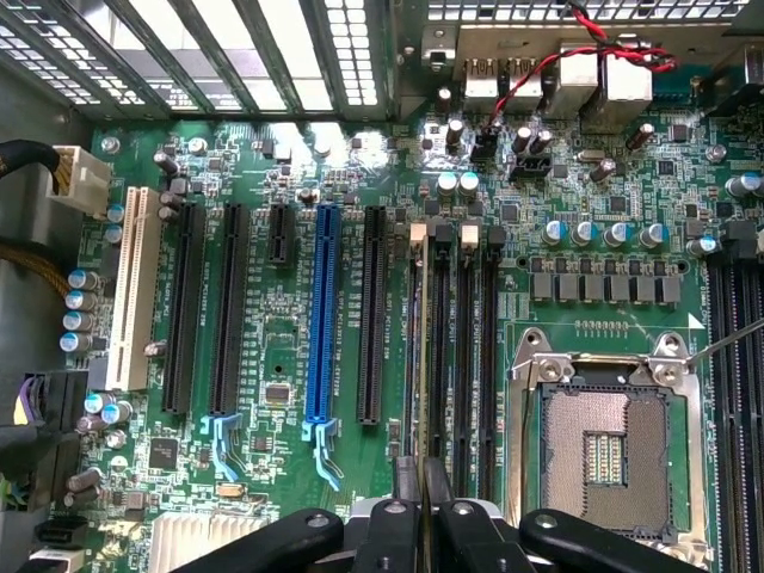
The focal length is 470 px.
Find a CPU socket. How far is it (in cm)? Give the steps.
Location: (616, 448)
Edge pixels: (506, 444), (700, 449)
Size in pixels = √((700 − 506)² + (449 − 444)²) = 194 px
True size ≈ 7.8 cm
Depth = focal length × true size / size in pixels = 470 × 7.8 / 194 = 18.9 cm
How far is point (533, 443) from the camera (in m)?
0.19
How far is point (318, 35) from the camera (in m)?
0.16
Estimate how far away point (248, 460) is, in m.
0.20
